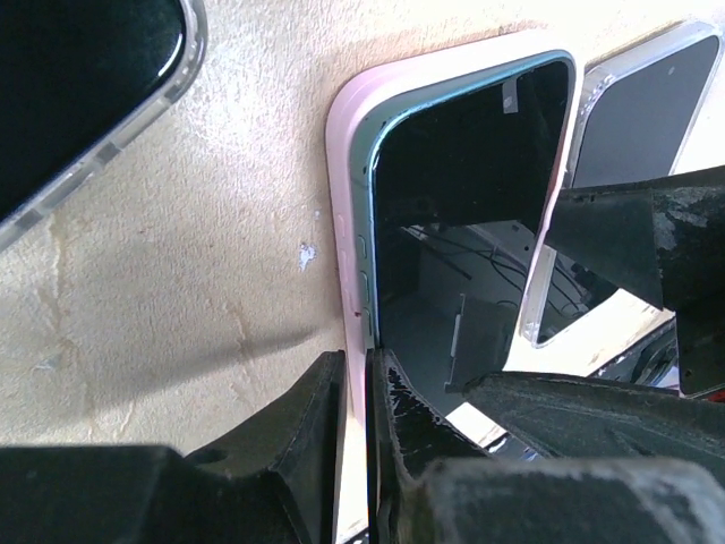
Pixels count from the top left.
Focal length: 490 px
Quick one: the point at (503, 444) nearer the lens than the point at (724, 379)? (yes/no)
no
Who's farther from the camera here, the point at (111, 271) or the point at (134, 103)?
the point at (111, 271)
Find the distance between the point at (320, 440) and the camera. I need it in centimeters.
8.9 cm
Between the point at (724, 379) and the point at (503, 444), how far is it? I need it in centimeters.
21.0 cm
For this image, determine the depth of the point at (3, 163). I need it in centimeters.
7.5 cm
Looking at this photo, what's the depth of the point at (124, 372)? I need it in centimeters.
12.2 cm
